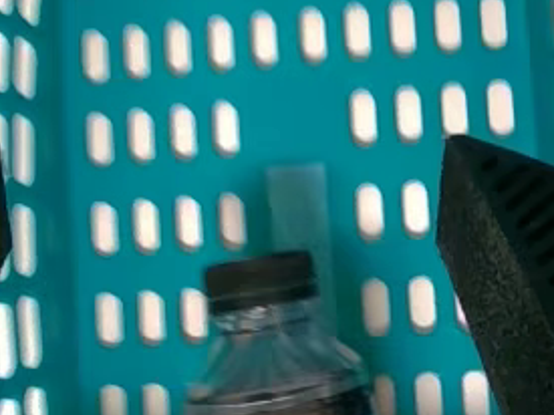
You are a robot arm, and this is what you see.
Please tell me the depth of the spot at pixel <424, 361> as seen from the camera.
~0.314 meters

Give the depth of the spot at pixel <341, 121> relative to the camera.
~0.316 meters

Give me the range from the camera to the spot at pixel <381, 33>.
~0.313 meters

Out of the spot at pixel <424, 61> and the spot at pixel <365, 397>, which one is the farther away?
the spot at pixel <424, 61>

